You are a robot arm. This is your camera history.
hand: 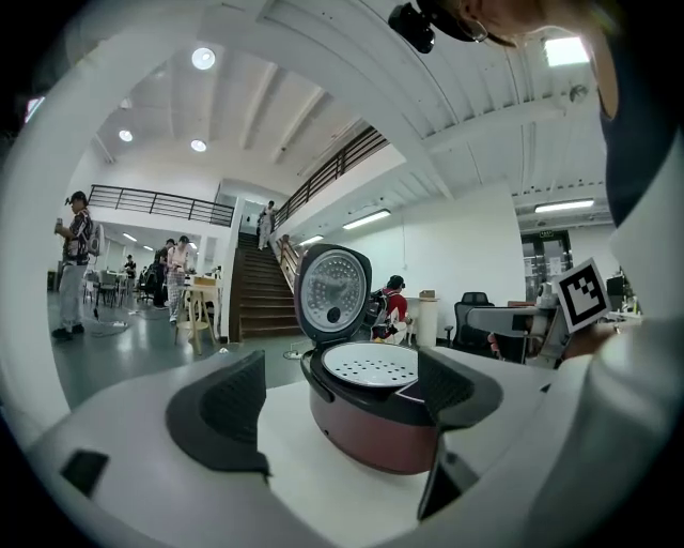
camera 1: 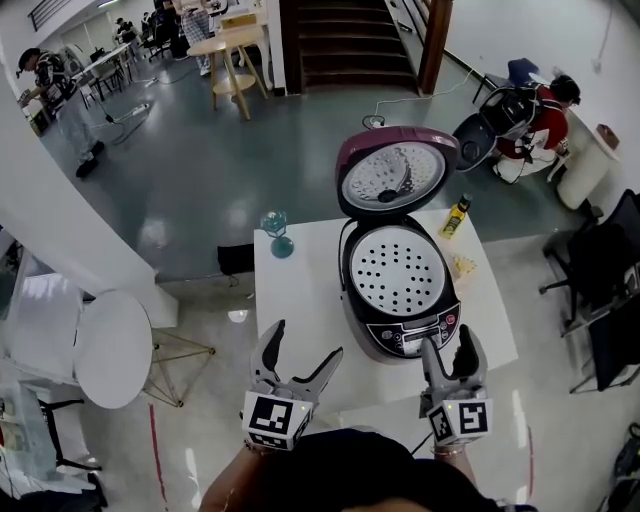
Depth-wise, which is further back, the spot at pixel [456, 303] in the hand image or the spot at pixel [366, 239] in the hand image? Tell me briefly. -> Probably the spot at pixel [366, 239] in the hand image.
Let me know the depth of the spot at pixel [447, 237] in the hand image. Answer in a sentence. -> That's 2.39 metres.
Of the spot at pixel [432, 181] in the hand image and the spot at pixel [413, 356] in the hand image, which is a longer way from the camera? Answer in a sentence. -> That's the spot at pixel [432, 181] in the hand image.
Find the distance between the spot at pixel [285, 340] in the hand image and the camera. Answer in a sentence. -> Its depth is about 2.24 metres.
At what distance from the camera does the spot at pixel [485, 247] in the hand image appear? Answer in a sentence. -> I'd estimate 1.93 metres.
